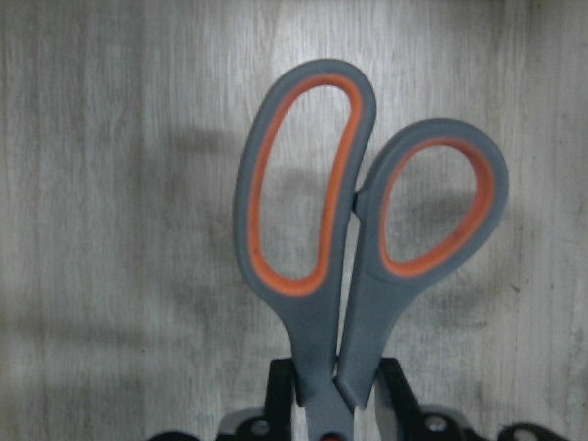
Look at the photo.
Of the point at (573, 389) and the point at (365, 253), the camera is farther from the point at (573, 389).
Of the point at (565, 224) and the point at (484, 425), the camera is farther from the point at (484, 425).
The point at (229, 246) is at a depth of 187 millimetres.
